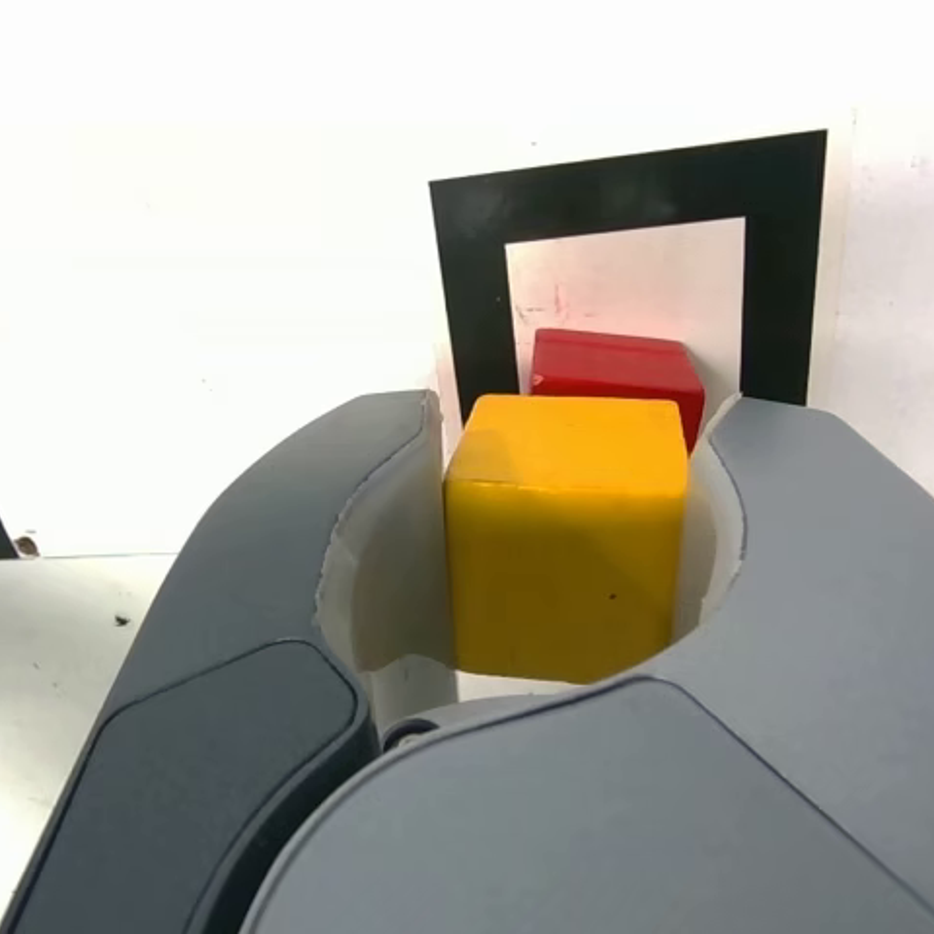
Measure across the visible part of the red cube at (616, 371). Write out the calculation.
True size ≈ 4.7 cm
Opposite edges: (534, 342), (704, 403)
Size in pixels = sqrt((704 - 534)^2 + (403 - 342)^2) = 181 px
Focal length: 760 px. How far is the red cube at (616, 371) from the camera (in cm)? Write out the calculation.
Depth = focal length * true size / size in pixels = 760 * 4.7 / 181 = 19.7 cm
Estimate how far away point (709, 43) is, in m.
0.175
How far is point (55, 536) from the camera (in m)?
0.269
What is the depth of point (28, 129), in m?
0.204
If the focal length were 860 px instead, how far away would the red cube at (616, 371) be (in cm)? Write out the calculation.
Depth = focal length * true size / size in pixels = 860 * 4.7 / 181 = 22.3 cm
